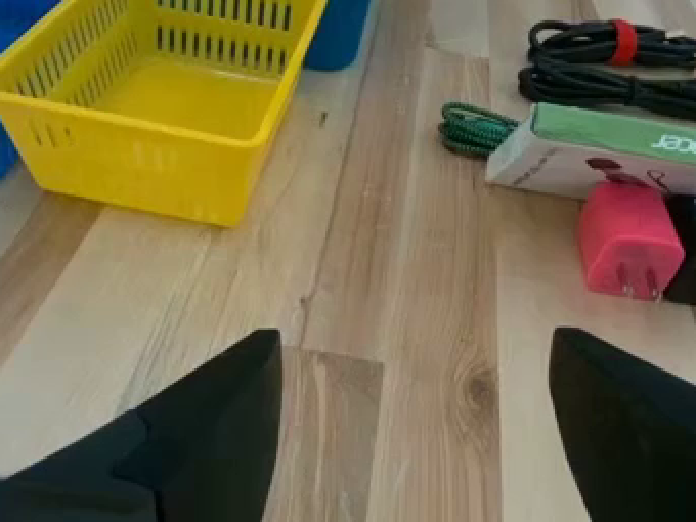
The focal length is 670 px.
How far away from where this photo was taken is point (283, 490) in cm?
21.1

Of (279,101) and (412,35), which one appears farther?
(412,35)

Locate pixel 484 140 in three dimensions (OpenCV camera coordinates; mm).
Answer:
(72, -64, 347)

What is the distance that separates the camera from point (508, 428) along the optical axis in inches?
9.28

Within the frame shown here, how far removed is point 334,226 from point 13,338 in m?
0.136

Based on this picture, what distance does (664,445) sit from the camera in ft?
0.239

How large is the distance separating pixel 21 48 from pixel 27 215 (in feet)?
0.225

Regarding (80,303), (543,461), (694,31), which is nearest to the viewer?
(543,461)

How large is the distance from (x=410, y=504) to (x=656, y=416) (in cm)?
15.0

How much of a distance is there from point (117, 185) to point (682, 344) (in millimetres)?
244

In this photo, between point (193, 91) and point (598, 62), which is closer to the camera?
point (193, 91)

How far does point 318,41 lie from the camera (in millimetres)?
381

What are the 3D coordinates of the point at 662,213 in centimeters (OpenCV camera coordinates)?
(13.5, -2.0, 28.0)

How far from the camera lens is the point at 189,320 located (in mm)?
253

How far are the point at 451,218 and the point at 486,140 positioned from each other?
0.059 m

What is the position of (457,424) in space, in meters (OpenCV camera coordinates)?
(0.039, 0.058, 0.234)

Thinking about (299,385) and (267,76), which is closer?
(299,385)

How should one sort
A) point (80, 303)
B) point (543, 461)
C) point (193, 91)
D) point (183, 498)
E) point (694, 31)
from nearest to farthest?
point (183, 498), point (543, 461), point (80, 303), point (193, 91), point (694, 31)

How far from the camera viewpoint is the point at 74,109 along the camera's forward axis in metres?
0.241

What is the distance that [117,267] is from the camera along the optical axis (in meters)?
0.269

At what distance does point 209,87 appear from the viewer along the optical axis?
0.365m

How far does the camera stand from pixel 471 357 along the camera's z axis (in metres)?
0.257

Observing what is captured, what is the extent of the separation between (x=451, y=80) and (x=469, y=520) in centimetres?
27.9
